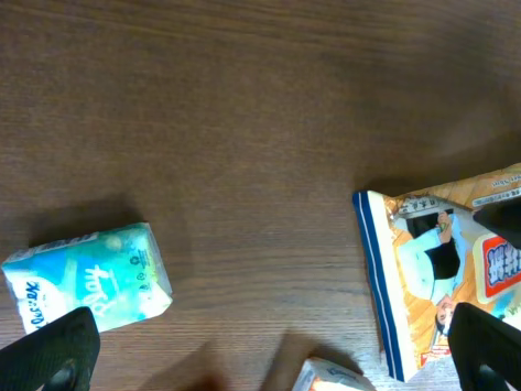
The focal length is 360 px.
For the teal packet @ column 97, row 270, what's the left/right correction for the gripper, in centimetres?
left: 9.5 cm

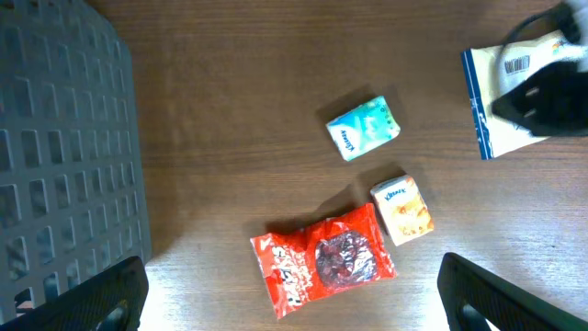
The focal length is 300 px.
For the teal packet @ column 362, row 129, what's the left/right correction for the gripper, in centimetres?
right: 8.1 cm

